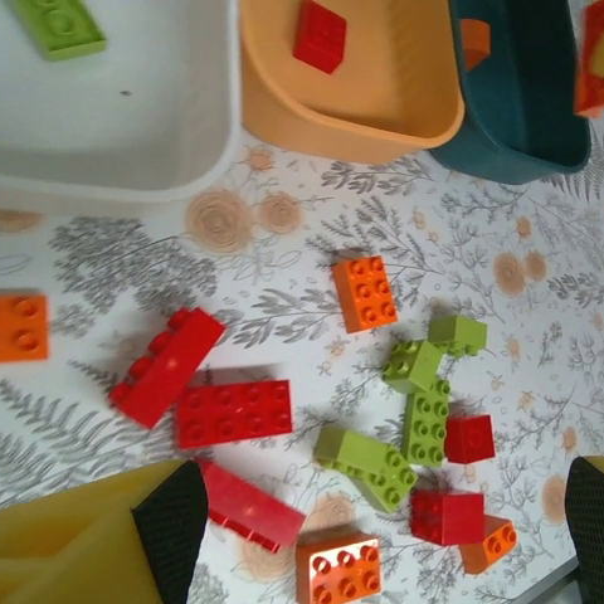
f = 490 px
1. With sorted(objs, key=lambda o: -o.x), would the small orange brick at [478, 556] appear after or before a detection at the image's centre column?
before
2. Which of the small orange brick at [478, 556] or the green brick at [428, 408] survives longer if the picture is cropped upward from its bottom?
the green brick
